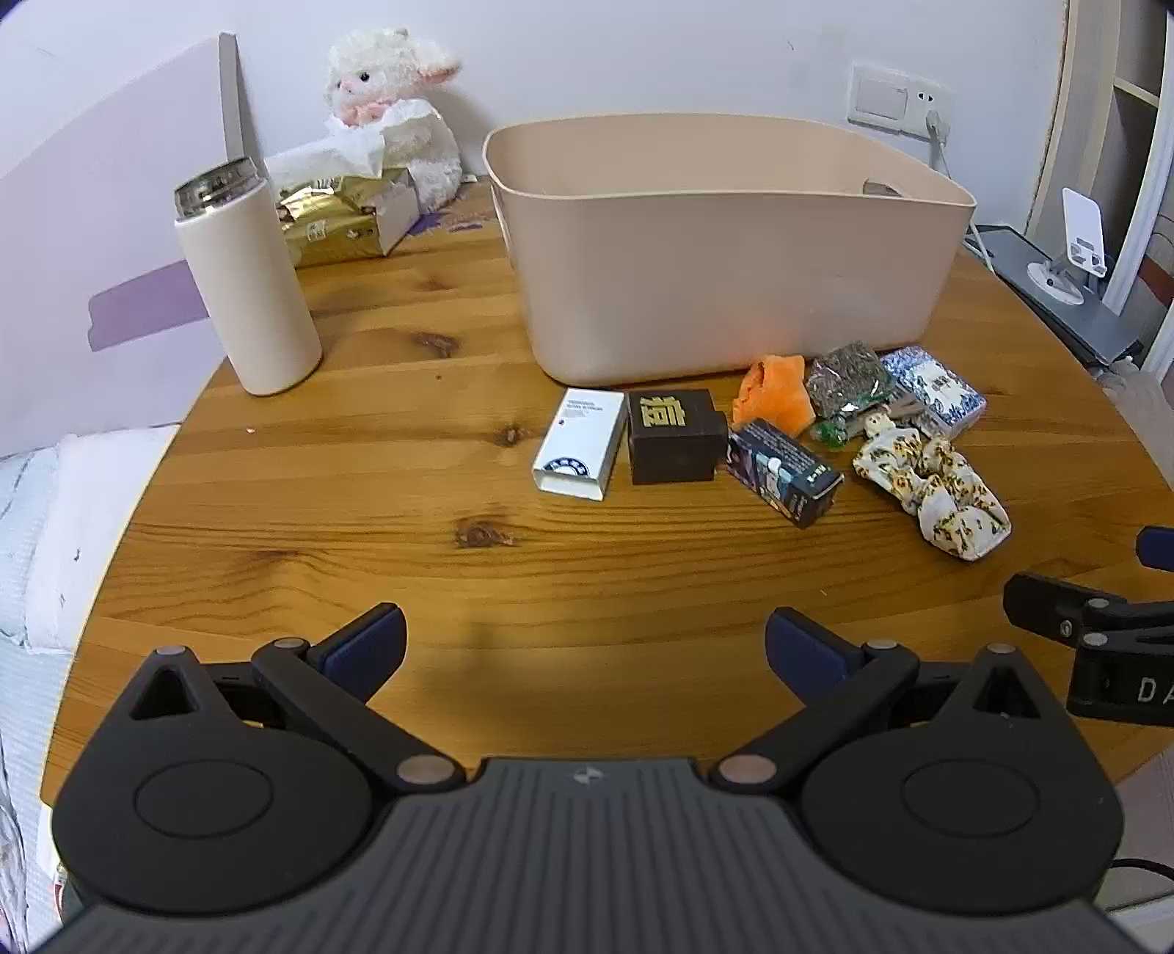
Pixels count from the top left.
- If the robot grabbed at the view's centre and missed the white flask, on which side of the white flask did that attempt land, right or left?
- Right.
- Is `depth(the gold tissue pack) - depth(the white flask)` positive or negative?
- Positive.
